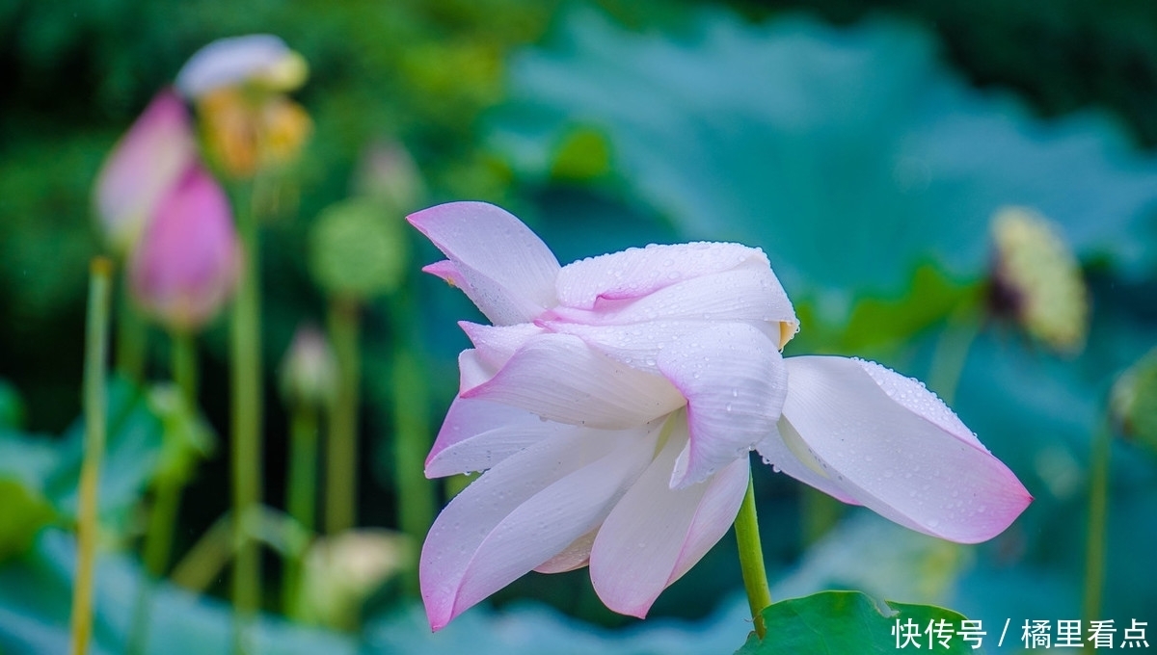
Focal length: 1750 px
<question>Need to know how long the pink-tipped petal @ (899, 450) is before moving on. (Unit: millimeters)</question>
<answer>I make the pink-tipped petal @ (899, 450) about 88 mm.</answer>
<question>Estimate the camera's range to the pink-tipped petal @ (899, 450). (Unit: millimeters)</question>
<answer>558 mm, roughly.</answer>
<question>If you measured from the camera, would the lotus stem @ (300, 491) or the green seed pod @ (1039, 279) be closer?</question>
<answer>That would be the green seed pod.</answer>
